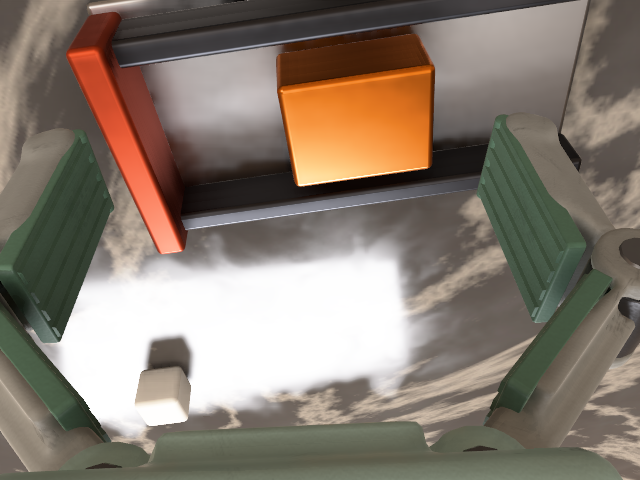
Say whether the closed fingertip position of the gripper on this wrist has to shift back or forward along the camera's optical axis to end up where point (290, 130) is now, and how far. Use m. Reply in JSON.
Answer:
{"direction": "forward", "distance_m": 0.023}

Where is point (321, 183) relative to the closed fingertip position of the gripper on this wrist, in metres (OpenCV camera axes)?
(0.007, 0.002, 0.038)

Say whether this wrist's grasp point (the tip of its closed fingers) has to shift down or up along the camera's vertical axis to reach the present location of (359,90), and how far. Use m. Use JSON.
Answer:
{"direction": "up", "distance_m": 0.022}

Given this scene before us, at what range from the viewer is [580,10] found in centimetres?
16.4

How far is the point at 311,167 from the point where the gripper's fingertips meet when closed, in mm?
33

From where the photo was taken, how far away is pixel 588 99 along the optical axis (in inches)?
7.95

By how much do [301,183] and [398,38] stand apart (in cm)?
5.3

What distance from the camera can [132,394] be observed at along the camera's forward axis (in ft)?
1.044

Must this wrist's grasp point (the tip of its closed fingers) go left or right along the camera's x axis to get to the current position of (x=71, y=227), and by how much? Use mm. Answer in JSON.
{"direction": "left", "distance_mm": 47}

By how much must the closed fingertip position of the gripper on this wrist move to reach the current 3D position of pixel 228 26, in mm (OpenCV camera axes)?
(-18, -37, 7)

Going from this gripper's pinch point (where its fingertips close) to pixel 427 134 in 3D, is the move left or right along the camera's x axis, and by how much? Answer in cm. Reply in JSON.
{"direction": "right", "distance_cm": 3.9}

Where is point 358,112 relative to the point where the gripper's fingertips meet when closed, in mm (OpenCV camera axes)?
(18, -17, 20)

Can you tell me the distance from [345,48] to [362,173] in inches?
1.51

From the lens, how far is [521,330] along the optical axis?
0.994ft

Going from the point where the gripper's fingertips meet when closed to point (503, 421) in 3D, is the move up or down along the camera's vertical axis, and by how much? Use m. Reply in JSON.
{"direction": "down", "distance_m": 0.047}

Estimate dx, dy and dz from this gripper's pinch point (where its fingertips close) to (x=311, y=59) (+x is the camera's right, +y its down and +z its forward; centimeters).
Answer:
(0.4, -3.4, 2.4)

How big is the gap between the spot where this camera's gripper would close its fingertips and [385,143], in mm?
40

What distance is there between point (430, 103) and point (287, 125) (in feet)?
0.138

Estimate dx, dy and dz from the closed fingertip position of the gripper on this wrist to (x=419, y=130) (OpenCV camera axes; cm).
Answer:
(3.7, -1.3, 2.6)

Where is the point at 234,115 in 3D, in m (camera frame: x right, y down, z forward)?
(-0.029, -0.042, 0.180)
